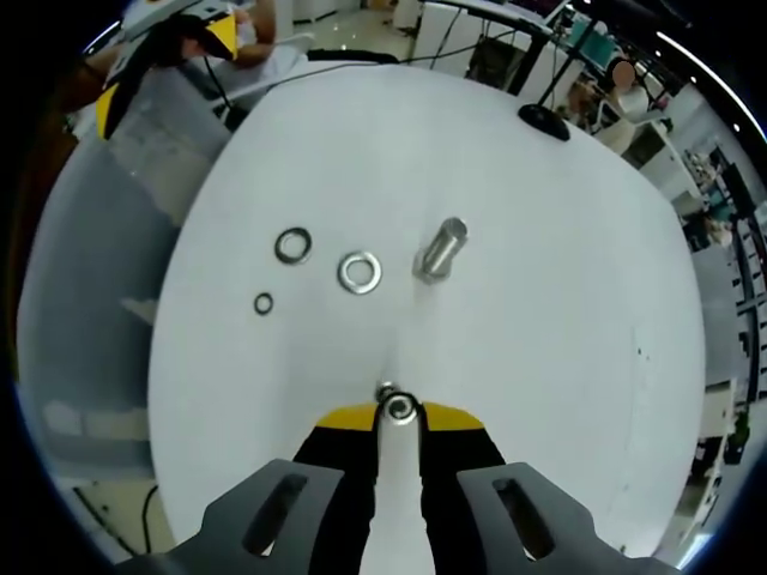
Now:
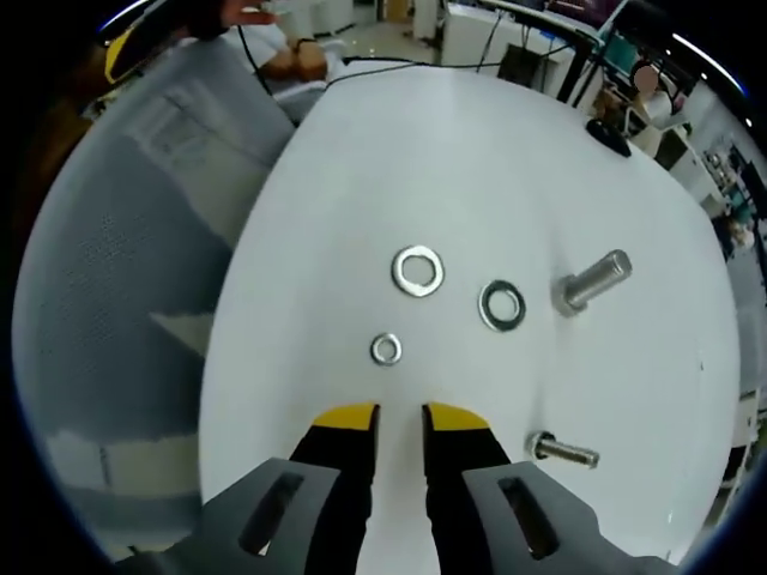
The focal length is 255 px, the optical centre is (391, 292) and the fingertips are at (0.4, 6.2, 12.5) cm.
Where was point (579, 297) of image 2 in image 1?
[436, 266]
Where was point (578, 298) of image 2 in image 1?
[436, 267]
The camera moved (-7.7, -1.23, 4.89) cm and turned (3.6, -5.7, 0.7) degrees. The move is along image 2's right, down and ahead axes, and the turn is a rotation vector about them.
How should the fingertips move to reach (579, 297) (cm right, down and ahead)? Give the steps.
Match in image 1: (436, 266)
Lens distortion: too large to triangulate
Depth ≈ 14.1 cm
Right of the camera ≈ 13.0 cm
Down from the camera ≈ 0.3 cm
From the fingertips = (right, down, depth) − fingertips = (13.0, 0.3, 14.1) − (0.4, 6.2, 12.5) = (12.6, -5.9, 1.6) cm
If I closed now, would that point be between the fingertips? no
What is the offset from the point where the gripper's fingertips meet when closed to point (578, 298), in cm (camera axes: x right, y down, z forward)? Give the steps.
Match in image 1: (436, 267)
Lens distortion: too large to triangulate
Depth ≈ 14.2 cm
Right of the camera ≈ 13.0 cm
Down from the camera ≈ 0.4 cm
From the fingertips = (right, down, depth) − fingertips = (13.0, 0.4, 14.2) − (0.4, 6.2, 12.5) = (12.6, -5.8, 1.7) cm
If I closed now, would that point be between the fingertips? no
